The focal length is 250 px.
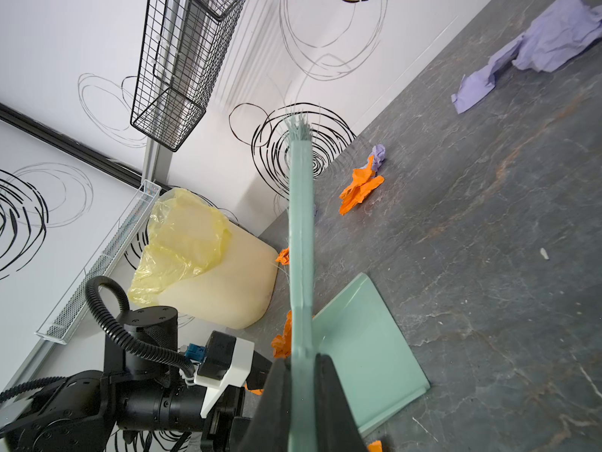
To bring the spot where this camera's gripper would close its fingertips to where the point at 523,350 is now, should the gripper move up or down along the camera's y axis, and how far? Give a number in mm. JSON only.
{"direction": "down", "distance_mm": 27}

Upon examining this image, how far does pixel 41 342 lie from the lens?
58.8 cm

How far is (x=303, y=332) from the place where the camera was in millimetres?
95

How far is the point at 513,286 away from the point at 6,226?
1036mm

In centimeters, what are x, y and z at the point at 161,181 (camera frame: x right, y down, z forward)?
(-49.0, -14.6, 88.6)

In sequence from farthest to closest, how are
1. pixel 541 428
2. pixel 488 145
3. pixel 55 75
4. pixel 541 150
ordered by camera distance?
pixel 55 75 → pixel 488 145 → pixel 541 150 → pixel 541 428

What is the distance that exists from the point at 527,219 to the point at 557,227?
20 mm

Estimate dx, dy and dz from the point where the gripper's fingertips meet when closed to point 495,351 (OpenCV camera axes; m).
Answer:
(0.139, 0.033, 0.085)

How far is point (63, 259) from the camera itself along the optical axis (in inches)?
27.10

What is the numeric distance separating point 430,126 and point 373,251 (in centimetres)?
18.6

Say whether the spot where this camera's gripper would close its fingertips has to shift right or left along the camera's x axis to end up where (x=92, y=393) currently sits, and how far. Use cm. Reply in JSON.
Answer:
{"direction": "left", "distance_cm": 22.7}

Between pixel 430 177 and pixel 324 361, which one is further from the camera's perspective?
pixel 430 177

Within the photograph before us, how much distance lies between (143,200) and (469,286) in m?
0.899

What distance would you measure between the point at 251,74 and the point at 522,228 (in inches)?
22.21

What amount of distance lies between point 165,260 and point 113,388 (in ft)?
0.733

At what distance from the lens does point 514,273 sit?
0.191 meters

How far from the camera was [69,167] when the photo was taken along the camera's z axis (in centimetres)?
78.3

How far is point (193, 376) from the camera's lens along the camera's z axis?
0.255 metres

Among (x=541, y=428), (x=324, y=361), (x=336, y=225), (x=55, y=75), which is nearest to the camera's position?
(x=324, y=361)

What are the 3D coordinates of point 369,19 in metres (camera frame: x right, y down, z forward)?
(0.122, -0.345, 0.449)

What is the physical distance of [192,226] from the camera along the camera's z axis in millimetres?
517

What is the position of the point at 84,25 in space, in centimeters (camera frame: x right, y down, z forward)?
(-46.7, -40.6, 54.4)

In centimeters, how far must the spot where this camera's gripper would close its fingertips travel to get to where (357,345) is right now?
22.2

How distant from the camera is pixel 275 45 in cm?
51.2

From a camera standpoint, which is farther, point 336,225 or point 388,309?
point 336,225

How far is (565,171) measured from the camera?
0.192 metres

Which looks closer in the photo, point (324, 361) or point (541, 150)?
point (324, 361)
